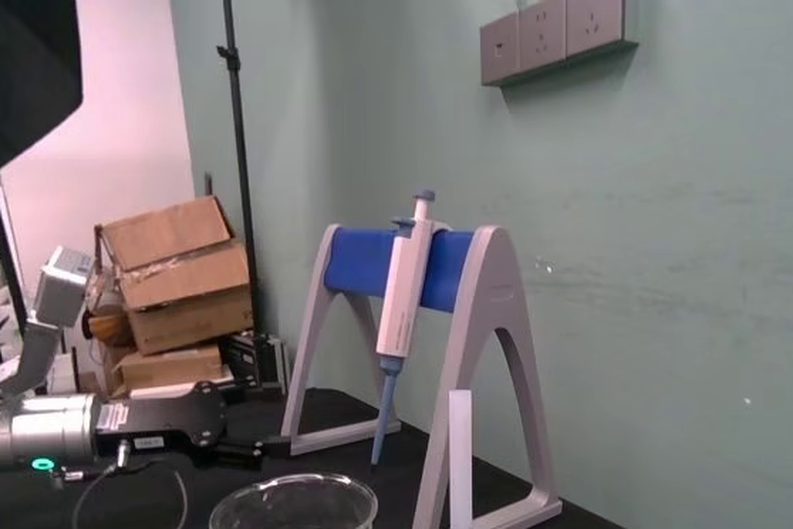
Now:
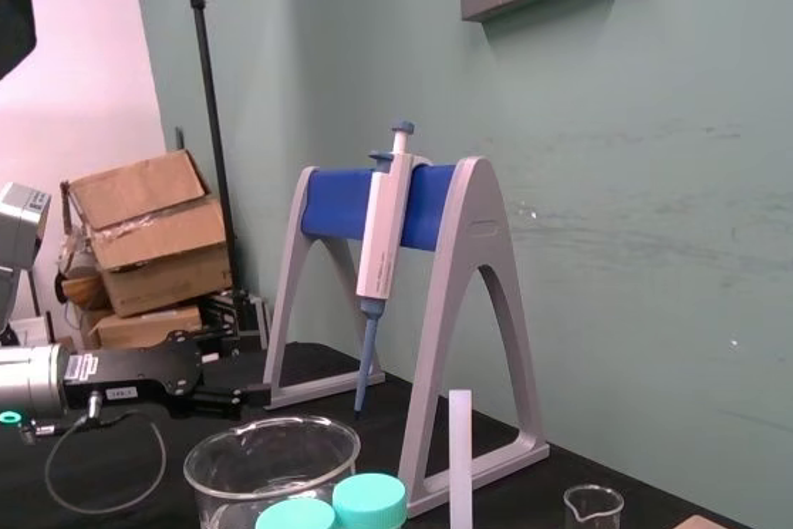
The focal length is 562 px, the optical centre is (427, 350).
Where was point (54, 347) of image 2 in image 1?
[88, 397]
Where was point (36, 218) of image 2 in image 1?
[82, 280]
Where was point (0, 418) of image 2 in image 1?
[34, 465]
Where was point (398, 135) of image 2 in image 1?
[420, 202]
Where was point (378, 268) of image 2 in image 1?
[398, 327]
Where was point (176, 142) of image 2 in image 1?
[205, 187]
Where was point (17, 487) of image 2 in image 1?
out of view
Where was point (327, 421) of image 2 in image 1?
[347, 480]
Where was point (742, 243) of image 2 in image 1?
[754, 304]
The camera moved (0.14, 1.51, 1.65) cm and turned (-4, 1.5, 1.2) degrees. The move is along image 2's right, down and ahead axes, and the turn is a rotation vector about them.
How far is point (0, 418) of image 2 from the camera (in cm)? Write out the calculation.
Match in image 1: (34, 465)
Lens distortion: small
Without the rotation = (34, 465) rotated by (4, -1.5, -1.2) degrees = (19, 435)
Parallax in x = 19 - 0 = 19 px
Pixels from centre = 19 - 427 = -408 px
Depth = (focal length * move right - pixels from centre * move ahead) / parallax = (562 * 0.14 - (-408) * 1.65) / 19 = (78.68 - (-673.2)) / 19 = 751.88 / 19 = 39.6 cm
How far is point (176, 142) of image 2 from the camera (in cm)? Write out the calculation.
Match in image 1: (205, 187)
Lens distortion: small
Without the rotation = (205, 187) rotated by (4, -1.5, -1.2) degrees = (179, 146)
Parallax in y = 146 - 142 = 4 px, too small to triangulate
Estimated depth ≈ 220.7 cm
